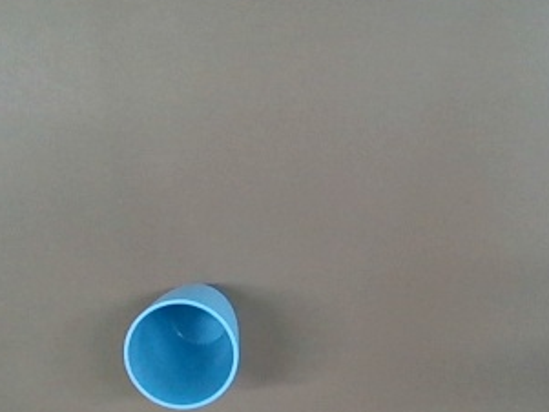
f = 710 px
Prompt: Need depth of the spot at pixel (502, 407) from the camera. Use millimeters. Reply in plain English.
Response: The distance between the lens and the spot at pixel (502, 407) is 586 mm.

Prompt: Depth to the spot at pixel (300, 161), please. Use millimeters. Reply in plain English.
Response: Looking through the camera, the spot at pixel (300, 161) is about 569 mm away.

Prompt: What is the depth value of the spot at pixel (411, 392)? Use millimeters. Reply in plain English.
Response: The picture puts the spot at pixel (411, 392) at a depth of 587 mm.

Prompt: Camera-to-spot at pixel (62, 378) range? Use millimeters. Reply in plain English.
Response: The range from the camera to the spot at pixel (62, 378) is 592 mm.

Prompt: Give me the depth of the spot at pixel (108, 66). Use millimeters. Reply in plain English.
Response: The z-distance from the camera to the spot at pixel (108, 66) is 564 mm.

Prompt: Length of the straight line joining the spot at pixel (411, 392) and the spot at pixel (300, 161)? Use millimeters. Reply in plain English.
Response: Going straight from the spot at pixel (411, 392) to the spot at pixel (300, 161) covers 216 mm.

